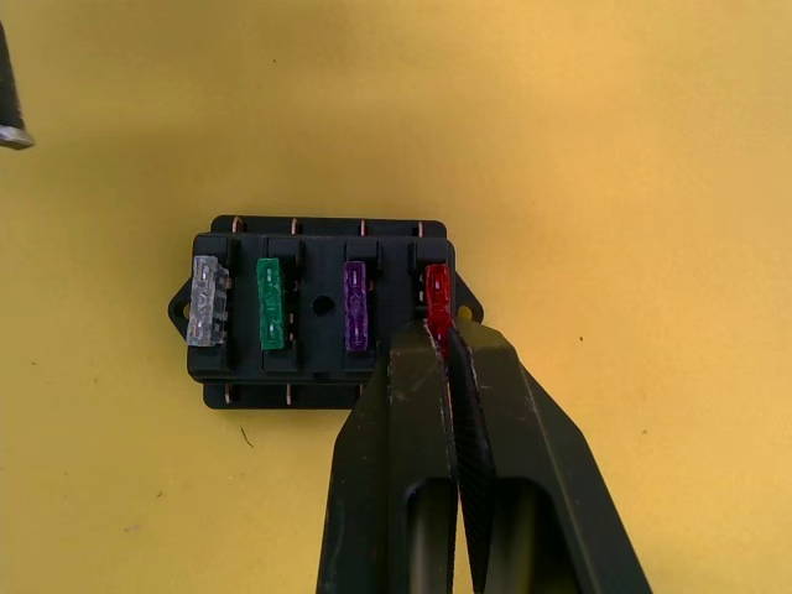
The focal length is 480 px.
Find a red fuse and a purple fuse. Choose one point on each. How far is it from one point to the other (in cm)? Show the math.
Red fuse: at (438, 277), depth ≈ 11.6 cm
Purple fuse: at (353, 269), depth ≈ 12.2 cm
Difference in the image plane ≈ 2.1 cm
Depth difference = 12.2 - 11.6 = 0.6 cm
Total distance = sqrt(difference in the image plane^2 + depth difference^2) = sqrt(2.1^2 + 0.6^2) = 2.2 cm
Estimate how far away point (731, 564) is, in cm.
13.3
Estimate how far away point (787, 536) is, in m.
0.134
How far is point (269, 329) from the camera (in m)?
0.119
